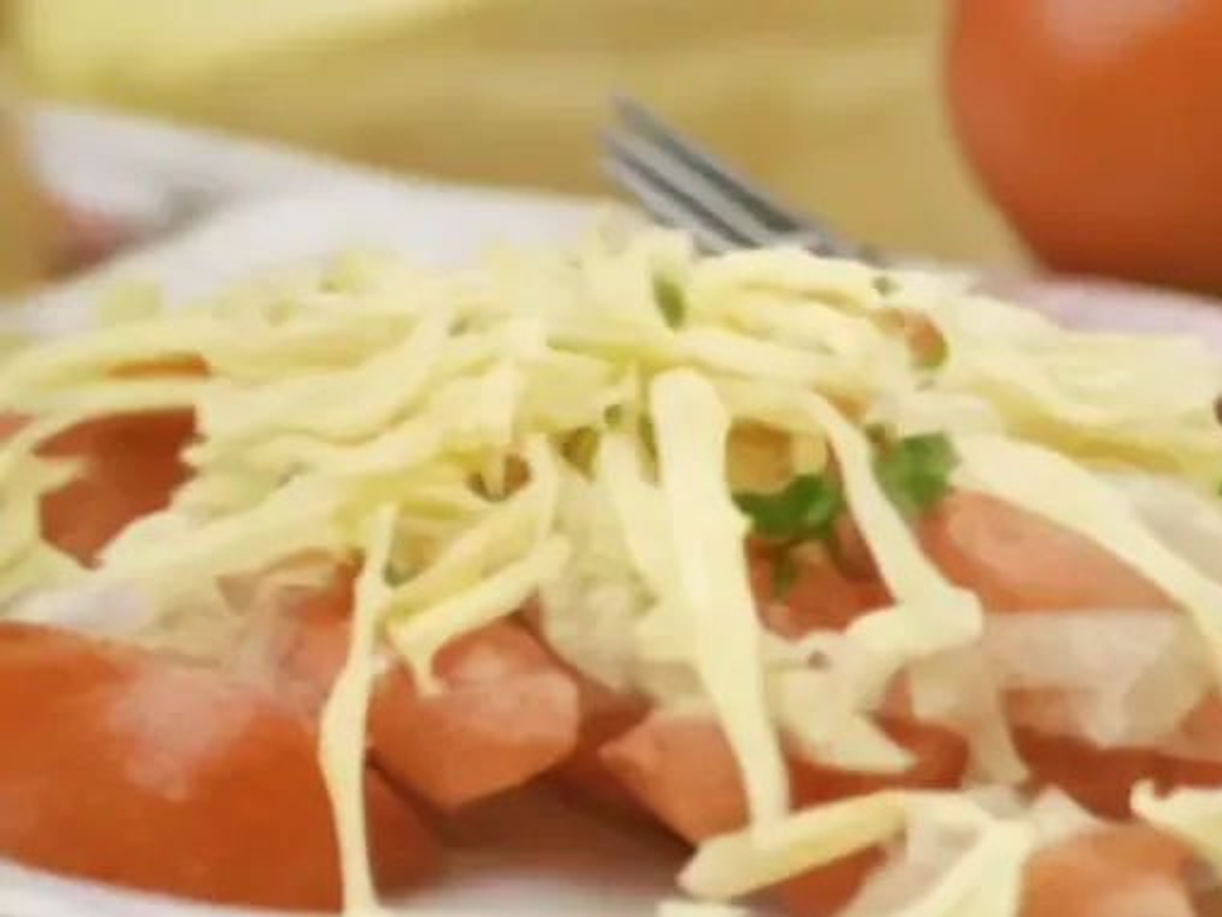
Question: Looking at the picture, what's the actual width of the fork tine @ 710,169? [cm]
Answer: 0.3 centimetres

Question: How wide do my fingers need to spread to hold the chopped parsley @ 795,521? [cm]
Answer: 1.1 centimetres

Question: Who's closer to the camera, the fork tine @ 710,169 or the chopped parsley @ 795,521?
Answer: The chopped parsley

